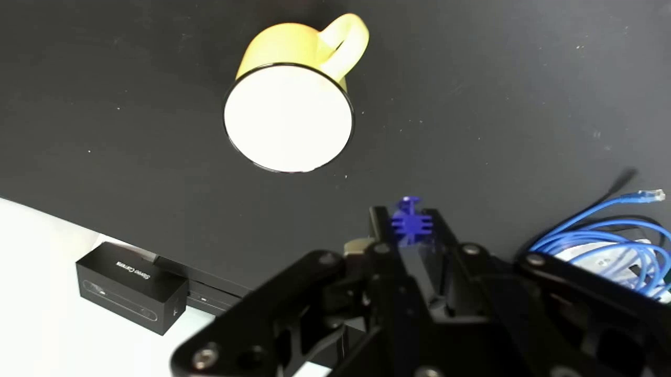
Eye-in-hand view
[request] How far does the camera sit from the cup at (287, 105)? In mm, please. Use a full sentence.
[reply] The camera sees the cup at (287, 105) at a depth of 265 millimetres.
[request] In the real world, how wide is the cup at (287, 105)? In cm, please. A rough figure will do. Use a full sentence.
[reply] The width of the cup at (287, 105) is 8 centimetres.
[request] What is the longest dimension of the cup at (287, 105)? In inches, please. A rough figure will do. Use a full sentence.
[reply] Measured along its longest side, the cup at (287, 105) is about 5 inches.
